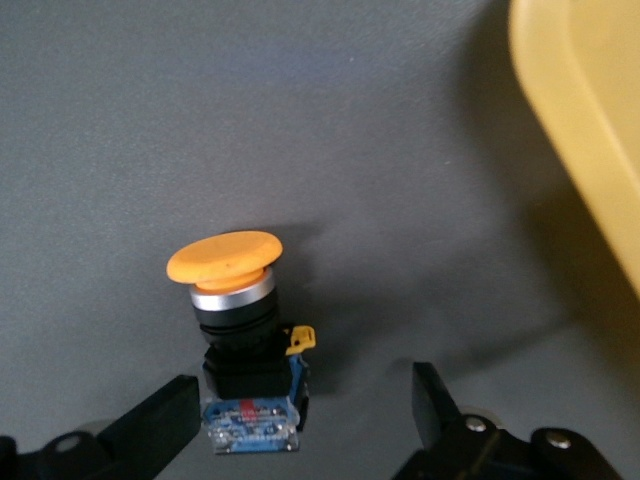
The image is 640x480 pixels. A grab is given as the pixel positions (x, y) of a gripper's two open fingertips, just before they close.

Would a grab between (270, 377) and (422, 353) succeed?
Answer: No

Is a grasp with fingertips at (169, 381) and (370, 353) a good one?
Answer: Yes

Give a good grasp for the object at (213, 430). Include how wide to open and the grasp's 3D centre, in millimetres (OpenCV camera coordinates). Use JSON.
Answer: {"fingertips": [[189, 341], [341, 321]], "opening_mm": 61, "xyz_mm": [-23, 35, 151]}

